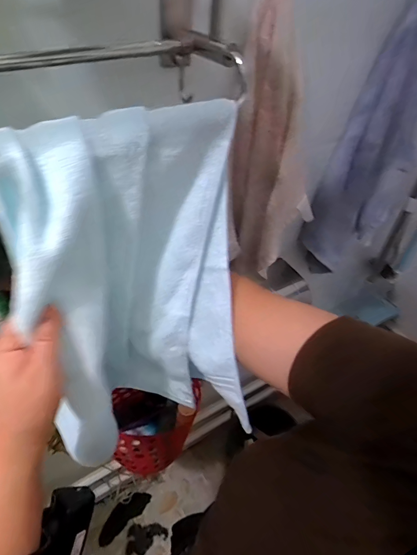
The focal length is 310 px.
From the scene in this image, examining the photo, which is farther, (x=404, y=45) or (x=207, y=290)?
(x=404, y=45)

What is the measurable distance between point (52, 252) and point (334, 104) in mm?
611

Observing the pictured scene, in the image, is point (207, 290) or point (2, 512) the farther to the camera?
point (207, 290)

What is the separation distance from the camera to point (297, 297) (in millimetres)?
697

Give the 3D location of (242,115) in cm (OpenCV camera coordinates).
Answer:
(4.5, -21.3, 40.0)

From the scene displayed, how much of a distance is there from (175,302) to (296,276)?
43.1 centimetres

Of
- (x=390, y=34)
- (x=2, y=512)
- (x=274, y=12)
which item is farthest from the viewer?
(x=390, y=34)

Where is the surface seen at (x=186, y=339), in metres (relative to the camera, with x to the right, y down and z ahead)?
(-0.025, 0.066, 0.345)

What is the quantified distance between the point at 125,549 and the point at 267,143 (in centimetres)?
133.9

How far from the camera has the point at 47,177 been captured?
0.648 ft

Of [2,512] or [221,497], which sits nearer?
[2,512]

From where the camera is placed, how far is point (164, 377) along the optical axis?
1.399 feet

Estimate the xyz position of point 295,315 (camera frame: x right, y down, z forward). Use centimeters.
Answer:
(8.2, 3.5, 30.9)

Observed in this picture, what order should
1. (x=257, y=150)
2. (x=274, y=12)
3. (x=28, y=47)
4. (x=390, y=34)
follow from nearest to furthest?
1. (x=28, y=47)
2. (x=274, y=12)
3. (x=257, y=150)
4. (x=390, y=34)

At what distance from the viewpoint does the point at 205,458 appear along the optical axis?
4.135 ft

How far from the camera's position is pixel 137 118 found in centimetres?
22.2

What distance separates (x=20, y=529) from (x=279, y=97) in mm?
477

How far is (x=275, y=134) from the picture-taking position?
40.2 cm

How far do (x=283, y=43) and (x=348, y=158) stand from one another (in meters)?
0.272

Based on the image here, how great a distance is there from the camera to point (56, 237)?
206 mm

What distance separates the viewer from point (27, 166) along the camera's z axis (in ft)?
0.621

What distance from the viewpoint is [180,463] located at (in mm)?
1250

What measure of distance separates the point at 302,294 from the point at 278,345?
1.369ft
